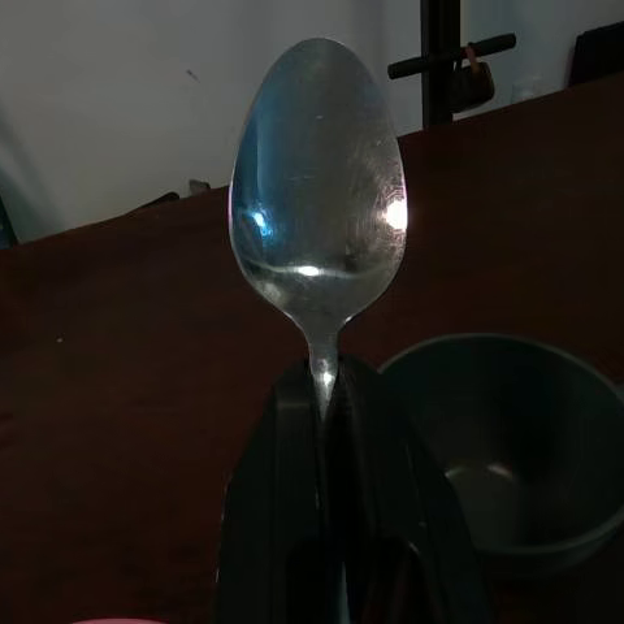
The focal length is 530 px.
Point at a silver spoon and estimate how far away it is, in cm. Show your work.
Position in the image: (317, 183)
Edges: (229, 228), (406, 228)
Apparent size = 406 − 229 = 177 px
Physical size ≈ 4.2 cm
Distance from the camera = focal length × physical size ÷ apparent size = 530 × 4.2 ÷ 177 = 12.6 cm
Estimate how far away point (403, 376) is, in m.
0.225
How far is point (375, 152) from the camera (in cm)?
12.5
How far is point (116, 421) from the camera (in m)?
0.318
